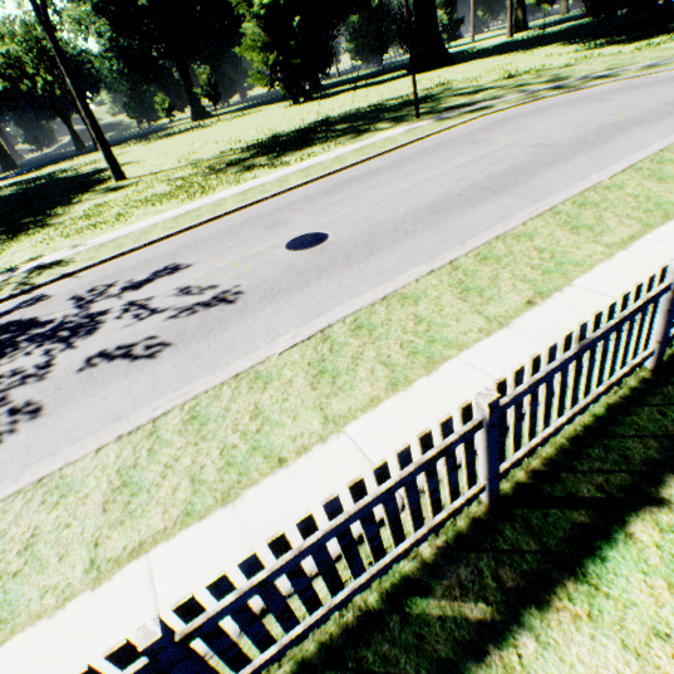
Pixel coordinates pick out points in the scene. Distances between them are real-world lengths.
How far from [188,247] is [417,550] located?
10498mm

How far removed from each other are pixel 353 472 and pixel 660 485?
2.65m

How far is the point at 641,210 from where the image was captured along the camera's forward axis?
7.13 metres

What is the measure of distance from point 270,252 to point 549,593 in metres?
8.43

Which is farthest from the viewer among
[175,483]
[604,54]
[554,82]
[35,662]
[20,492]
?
[604,54]

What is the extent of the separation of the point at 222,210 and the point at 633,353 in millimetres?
12796

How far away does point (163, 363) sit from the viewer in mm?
6787

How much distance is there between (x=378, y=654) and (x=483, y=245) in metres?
6.42

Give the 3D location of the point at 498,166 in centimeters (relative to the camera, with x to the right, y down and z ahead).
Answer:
(458, -484, 1123)

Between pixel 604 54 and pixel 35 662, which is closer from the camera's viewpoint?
pixel 35 662

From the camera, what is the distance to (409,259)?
25.8ft

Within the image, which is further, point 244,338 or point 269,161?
point 269,161

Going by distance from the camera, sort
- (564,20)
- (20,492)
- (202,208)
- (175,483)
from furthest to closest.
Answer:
(564,20) > (202,208) > (20,492) > (175,483)

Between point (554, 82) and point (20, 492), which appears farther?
point (554, 82)

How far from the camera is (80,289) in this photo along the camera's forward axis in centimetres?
1077

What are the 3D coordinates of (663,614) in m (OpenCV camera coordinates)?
(2.19, 1.86, 2.80)

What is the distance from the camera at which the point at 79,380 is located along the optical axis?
6.93 meters

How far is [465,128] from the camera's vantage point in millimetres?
16151

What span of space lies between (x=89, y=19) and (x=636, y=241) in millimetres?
77822

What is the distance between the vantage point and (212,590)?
2.35 m

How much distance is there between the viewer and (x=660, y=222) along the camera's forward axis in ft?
21.8

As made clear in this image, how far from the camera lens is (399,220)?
9607 millimetres

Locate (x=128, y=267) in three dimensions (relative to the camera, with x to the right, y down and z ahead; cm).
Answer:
(-596, -199, 1134)
